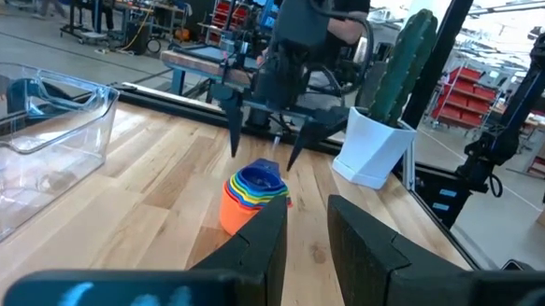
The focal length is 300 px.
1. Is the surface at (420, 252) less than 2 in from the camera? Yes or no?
No.
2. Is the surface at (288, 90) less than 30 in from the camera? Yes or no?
Yes.
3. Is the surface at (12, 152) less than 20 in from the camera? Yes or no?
Yes.
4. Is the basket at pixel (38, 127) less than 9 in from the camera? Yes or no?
No.
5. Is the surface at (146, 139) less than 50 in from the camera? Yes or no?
Yes.
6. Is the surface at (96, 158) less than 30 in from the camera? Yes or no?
Yes.
